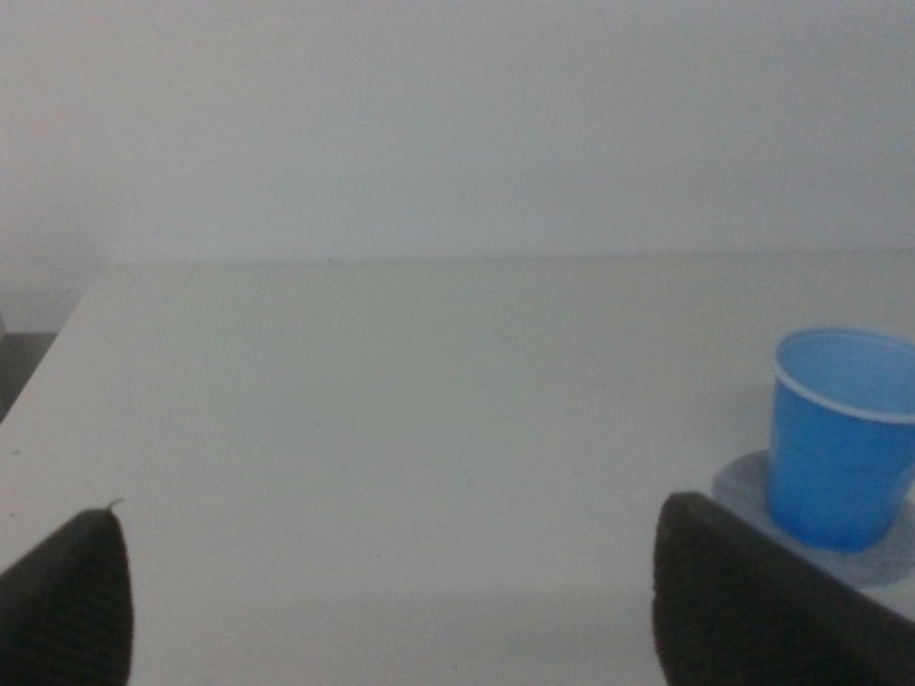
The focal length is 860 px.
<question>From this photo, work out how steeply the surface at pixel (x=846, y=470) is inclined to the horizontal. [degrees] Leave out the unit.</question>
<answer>81</answer>
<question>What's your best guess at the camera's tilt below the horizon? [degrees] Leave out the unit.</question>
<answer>30</answer>
